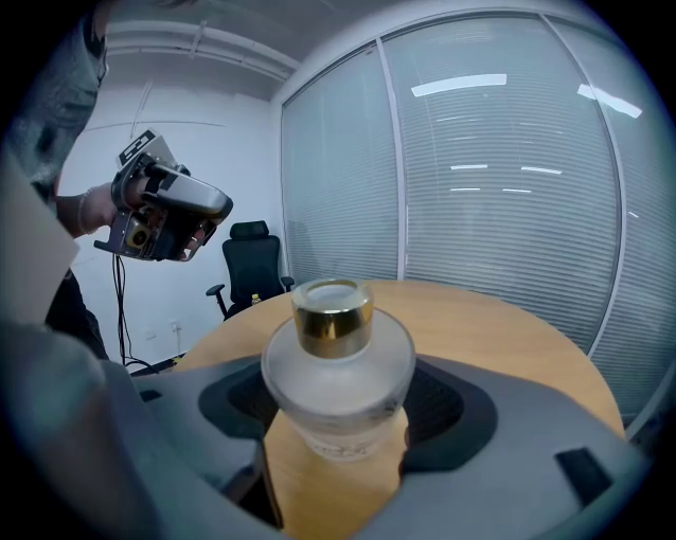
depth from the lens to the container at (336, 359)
0.060 meters.
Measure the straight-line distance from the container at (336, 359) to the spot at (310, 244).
1.224 meters.
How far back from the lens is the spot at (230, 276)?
1.268 meters.
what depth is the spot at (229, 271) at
1.267 meters.
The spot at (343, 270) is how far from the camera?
1.081 meters.
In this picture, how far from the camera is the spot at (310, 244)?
1.241 meters.
